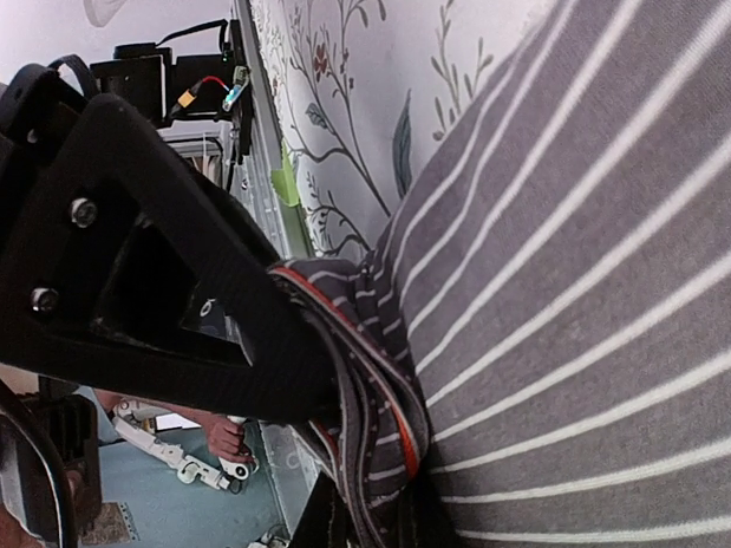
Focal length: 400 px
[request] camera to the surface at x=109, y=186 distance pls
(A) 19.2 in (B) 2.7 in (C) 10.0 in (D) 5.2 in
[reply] B
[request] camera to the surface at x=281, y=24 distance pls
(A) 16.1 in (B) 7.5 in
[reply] B
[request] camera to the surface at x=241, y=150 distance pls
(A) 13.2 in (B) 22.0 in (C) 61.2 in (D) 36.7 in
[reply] A
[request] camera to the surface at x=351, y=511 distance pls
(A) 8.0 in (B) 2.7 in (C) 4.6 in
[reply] B
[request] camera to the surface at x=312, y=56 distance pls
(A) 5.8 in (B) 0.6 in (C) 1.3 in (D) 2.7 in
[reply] A
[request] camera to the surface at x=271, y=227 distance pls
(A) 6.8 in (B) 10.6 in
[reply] B
